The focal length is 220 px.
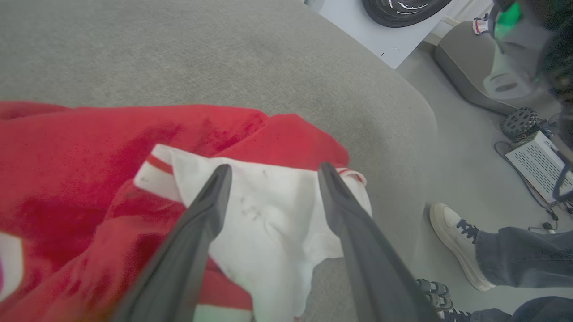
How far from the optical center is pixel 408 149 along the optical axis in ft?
0.927

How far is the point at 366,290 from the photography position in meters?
0.058

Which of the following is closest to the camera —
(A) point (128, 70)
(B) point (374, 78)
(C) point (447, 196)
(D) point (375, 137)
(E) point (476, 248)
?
(A) point (128, 70)

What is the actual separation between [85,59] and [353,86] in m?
0.284

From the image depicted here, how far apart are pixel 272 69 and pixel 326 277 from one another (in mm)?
208

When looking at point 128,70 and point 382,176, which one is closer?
point 128,70

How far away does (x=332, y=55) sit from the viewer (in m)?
0.319

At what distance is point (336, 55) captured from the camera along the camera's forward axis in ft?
1.061

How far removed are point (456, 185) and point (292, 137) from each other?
1.138 m

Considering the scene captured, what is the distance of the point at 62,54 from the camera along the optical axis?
0.161 metres

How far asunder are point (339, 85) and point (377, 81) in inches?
3.76

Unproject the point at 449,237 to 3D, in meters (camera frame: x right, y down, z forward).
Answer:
(0.571, 0.286, 0.739)

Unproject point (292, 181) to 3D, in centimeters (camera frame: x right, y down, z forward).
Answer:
(0.5, 1.7, 14.5)

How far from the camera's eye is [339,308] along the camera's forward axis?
0.145 m

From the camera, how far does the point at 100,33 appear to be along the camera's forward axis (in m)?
0.185

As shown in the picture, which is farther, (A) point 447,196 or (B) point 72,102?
(A) point 447,196

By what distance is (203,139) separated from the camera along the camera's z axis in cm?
15.5
